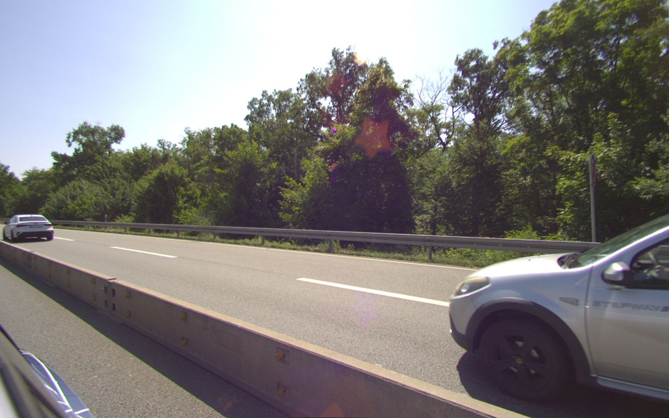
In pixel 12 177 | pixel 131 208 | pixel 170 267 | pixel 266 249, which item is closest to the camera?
pixel 170 267

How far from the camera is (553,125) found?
18.6 metres

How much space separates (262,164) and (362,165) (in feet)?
29.6

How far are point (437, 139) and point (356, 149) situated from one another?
13.9 metres

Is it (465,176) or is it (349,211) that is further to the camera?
(465,176)

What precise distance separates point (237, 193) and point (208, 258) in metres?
15.7

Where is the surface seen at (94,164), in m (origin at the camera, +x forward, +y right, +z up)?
(64.15, -43.34, 7.78)

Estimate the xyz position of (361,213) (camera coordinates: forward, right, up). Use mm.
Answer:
(18862, 1749, -270)

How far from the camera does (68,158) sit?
202 ft

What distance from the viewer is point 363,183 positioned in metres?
18.8

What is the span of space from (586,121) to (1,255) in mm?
25246

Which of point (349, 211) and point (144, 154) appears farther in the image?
point (144, 154)

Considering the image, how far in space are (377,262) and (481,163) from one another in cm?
1579

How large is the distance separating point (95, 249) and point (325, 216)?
10668mm

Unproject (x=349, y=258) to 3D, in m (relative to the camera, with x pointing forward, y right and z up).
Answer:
(11.19, 0.65, -1.59)

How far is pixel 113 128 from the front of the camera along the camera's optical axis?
208 feet

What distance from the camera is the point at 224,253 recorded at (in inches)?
521

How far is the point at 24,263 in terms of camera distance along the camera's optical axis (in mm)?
8965

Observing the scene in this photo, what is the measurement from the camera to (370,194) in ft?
62.6

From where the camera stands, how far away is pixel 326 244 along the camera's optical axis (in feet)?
51.7

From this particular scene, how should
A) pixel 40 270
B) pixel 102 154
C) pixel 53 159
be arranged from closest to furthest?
pixel 40 270
pixel 53 159
pixel 102 154

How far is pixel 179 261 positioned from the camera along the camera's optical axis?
35.8ft

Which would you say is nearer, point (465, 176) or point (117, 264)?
point (117, 264)
